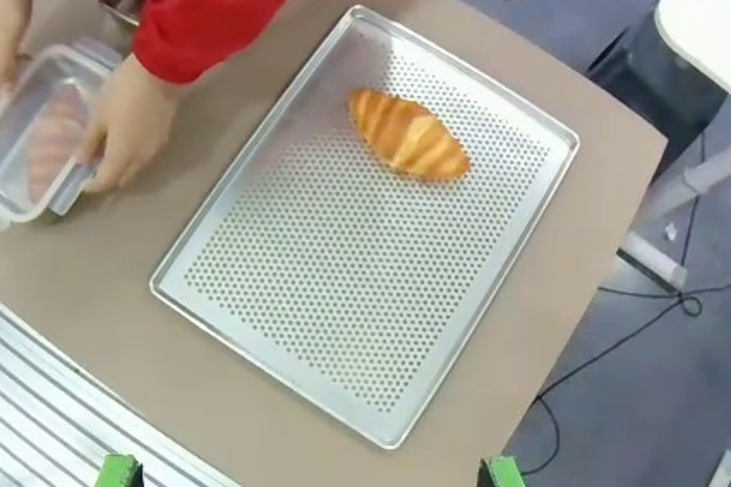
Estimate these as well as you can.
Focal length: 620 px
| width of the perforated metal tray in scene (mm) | 309 |
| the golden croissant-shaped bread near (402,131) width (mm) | 70 |
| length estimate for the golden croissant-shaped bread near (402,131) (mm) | 135 |
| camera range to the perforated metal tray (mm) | 640 |
